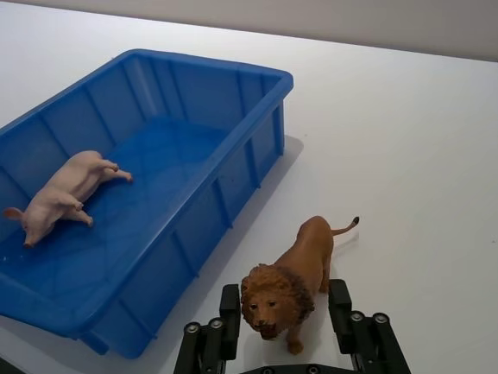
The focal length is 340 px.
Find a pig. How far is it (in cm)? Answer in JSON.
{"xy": [59, 193], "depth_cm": 25.4}
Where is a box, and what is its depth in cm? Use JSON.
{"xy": [201, 65], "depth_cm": 30.2}
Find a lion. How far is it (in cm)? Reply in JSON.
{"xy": [292, 274], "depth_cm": 16.5}
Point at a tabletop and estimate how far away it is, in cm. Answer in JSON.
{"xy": [431, 172], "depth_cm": 29.2}
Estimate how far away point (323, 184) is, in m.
0.29
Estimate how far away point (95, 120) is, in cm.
30.5
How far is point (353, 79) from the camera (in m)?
0.40
